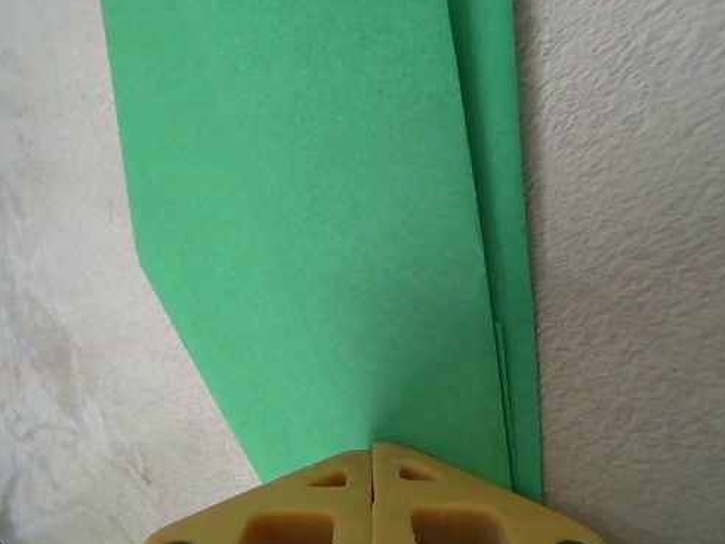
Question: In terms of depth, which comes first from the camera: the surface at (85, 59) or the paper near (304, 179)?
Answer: The paper near (304, 179).

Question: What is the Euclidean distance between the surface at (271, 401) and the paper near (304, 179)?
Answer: Approx. 46 mm.

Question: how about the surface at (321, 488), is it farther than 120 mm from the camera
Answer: No.

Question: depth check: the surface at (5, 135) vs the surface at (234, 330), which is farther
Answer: The surface at (5, 135).

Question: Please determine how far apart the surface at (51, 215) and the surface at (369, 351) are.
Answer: Approx. 131 mm.

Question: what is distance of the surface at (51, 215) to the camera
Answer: Approx. 175 mm.

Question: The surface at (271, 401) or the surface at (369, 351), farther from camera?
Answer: The surface at (271, 401).

